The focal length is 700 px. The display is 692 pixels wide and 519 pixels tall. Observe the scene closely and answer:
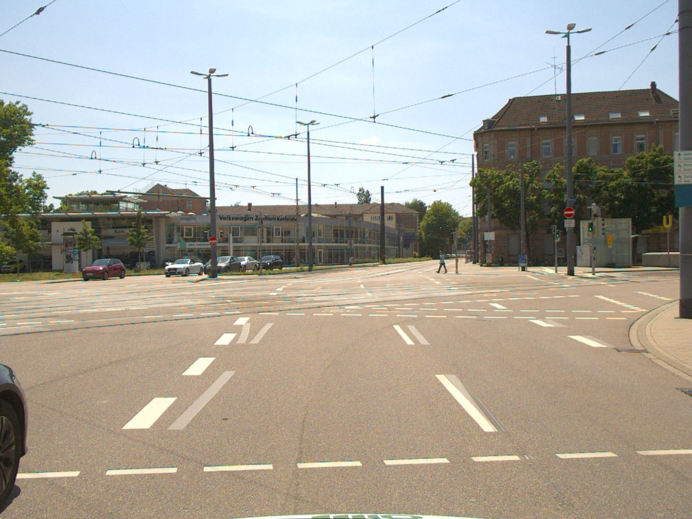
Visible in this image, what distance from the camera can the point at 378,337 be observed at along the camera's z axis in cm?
1304

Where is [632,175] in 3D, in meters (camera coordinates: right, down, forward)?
(29.35, -8.19, 72.10)

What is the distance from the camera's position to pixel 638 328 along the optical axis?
14.8m

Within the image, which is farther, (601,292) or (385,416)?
(601,292)

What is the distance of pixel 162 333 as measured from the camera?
43.9 ft

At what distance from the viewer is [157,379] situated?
8.91m

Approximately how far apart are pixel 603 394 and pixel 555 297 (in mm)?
14898

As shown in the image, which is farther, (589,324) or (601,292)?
(601,292)

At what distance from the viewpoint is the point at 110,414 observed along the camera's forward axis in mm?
6888

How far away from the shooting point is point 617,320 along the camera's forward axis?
16245 millimetres

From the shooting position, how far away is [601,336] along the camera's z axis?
13486 mm

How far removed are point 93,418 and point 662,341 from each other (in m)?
10.0

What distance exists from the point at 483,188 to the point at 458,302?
183ft

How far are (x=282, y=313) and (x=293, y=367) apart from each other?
7.78 meters

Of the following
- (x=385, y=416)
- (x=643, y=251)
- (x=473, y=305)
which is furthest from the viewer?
(x=643, y=251)

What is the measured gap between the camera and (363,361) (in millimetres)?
10355

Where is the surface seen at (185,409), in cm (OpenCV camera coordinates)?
(-165, 147, 713)

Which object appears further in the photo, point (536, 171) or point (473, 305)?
point (536, 171)

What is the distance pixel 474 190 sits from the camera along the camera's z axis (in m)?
75.6

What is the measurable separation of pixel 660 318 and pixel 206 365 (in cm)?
1111

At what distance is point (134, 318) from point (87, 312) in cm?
312

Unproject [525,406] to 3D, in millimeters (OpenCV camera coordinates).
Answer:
(1882, 1468, 7381)

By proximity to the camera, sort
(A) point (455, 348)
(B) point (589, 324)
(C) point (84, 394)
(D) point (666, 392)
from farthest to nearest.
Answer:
(B) point (589, 324) → (A) point (455, 348) → (D) point (666, 392) → (C) point (84, 394)
